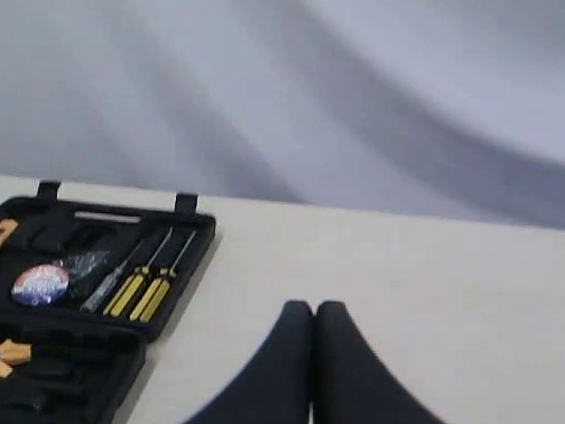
### What's the spatial distance between the point at (x=40, y=285) and the spot at pixel (x=39, y=72)? Give it in m.
0.608

### Please tell me the depth of the spot at pixel (x=262, y=219) as seen from the camera. Give it in m.
0.734

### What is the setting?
A pale tabletop with a whitish cloth backdrop

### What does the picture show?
An open black tool case holding yellow-and-black screwdrivers and other items sits on a pale table, with a dark gripper at the bottom of the view.

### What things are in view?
Tool case, screwdrivers, round labelled item, table, pale cloth, gripper

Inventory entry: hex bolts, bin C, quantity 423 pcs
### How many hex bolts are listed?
423 pcs

